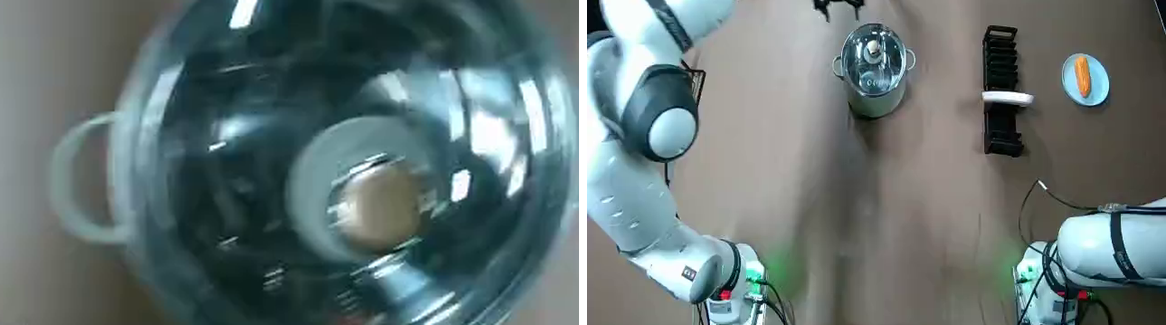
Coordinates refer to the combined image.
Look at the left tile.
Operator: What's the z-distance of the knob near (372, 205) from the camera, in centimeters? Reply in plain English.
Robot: The knob near (372, 205) is at a depth of 24.3 cm.
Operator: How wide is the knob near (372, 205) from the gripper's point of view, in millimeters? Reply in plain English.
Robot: The knob near (372, 205) is roughly 37 mm across.
